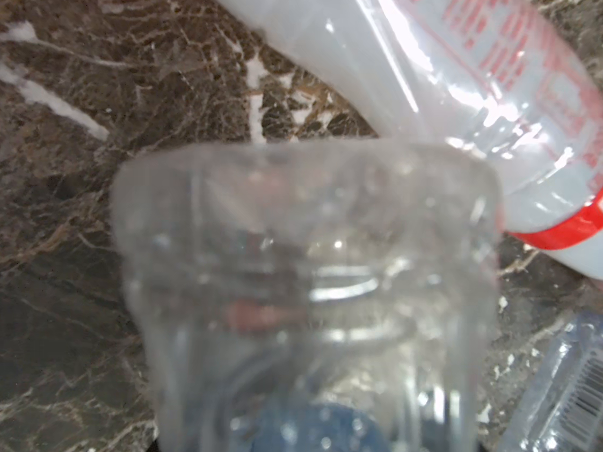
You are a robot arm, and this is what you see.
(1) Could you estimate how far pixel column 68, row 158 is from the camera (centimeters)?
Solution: 12.9
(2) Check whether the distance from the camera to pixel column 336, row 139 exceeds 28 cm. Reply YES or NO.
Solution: NO
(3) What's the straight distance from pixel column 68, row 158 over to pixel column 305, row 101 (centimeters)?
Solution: 8.6
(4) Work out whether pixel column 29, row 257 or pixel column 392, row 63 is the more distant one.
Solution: pixel column 29, row 257
